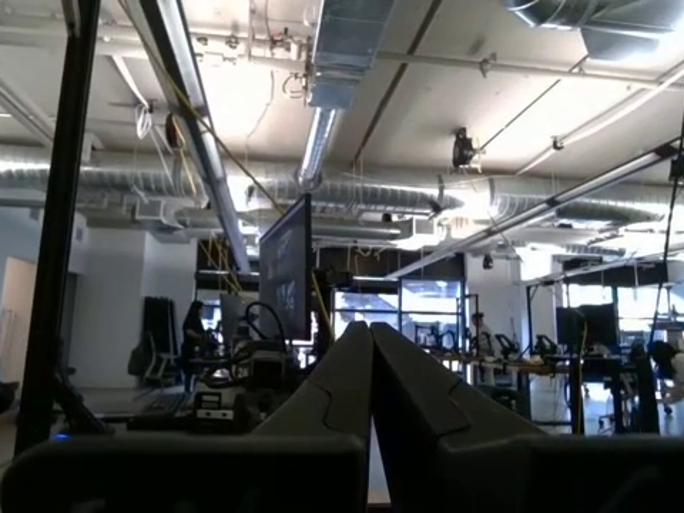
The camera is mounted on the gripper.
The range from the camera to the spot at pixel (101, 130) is 3.75 m.
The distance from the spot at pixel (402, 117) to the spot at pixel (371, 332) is 3.63 m.
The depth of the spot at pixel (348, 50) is 2.38 m.
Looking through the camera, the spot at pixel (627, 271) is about 5.08 m away.
